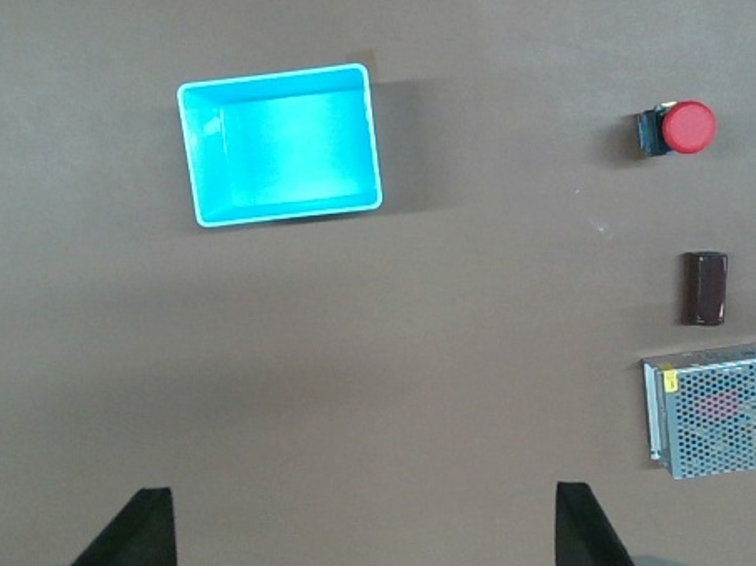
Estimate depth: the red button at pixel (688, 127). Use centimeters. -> About 47.5 cm.
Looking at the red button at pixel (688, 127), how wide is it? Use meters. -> About 0.040 m.
